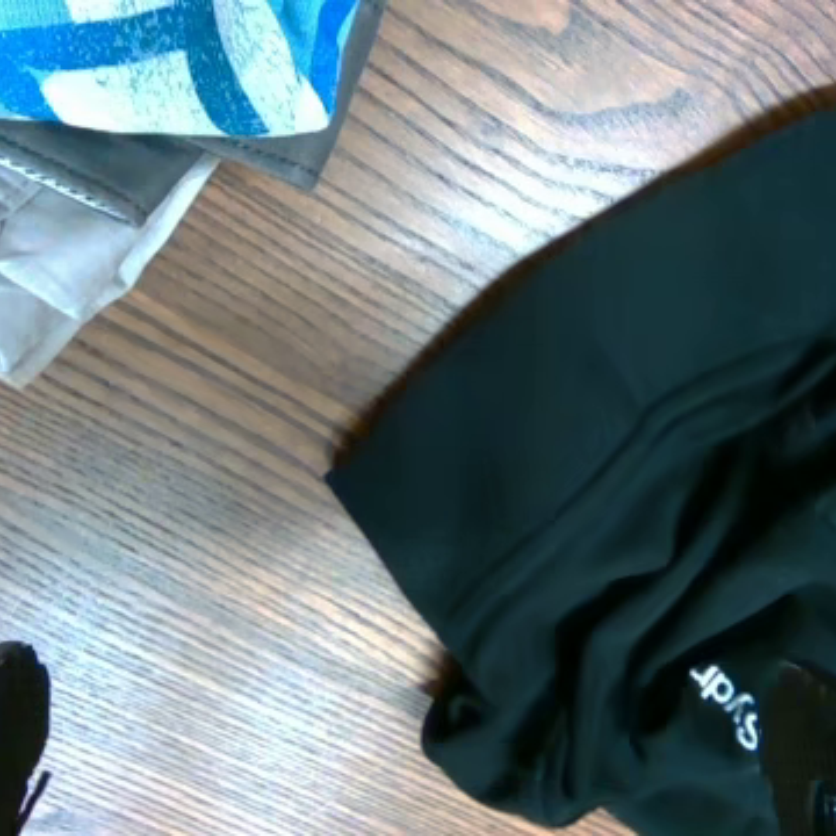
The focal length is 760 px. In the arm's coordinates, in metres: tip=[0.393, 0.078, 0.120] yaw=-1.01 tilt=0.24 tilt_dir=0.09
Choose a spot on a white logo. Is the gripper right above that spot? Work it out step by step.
White logo: at (718, 693)
Where the gripper would land: (359, 439)
Offset right in the image ~ 0.098 m
Offset up in the image ~ -0.068 m
Image right, in the arm's axes = (cos(yaw), sin(yaw)) = (cos(-1.01), sin(-1.01)) = (0.532, -0.847)
Image up, in the arm's axes = (-sin(yaw), cos(yaw)) = (0.847, 0.532)
Move = offset right * image right + offset up * image up = 0.098 * (0.532, -0.847) + (-0.068) * (0.847, 0.532) = (-0.005, -0.119) m
Target = tip + move = (0.393, 0.078) + (-0.005, -0.119) = (0.388, -0.041) m
Length of the move = sqrt((-0.005)**2 + (-0.119)**2) = 0.119 m
Lined up (within 0.02 m)? 0.119 >= 0.02, so no
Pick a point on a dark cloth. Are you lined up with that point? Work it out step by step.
Dark cloth: at (739, 460)
Where the gripper would land: (359, 439)
Offset right in the image ~ 0.107 m
Offset up in the image ~ -0.006 m
Image right, in the arm's axes = (cos(yaw), sin(yaw)) = (cos(-1.01), sin(-1.01)) = (0.532, -0.847)
Image up, in the arm's axes = (-sin(yaw), cos(yaw)) = (0.847, 0.532)
Move = offset right * image right + offset up * image up = 0.107 * (0.532, -0.847) + (-0.006) * (0.847, 0.532) = (0.052, -0.094) m
Target = tip + move = (0.393, 0.078) + (0.052, -0.094) = (0.445, -0.016) m
Length of the move = sqrt(0.052**2 + (-0.094)**2) = 0.107 m
Lined up (within 0.02 m)? 0.107 >= 0.02, so no
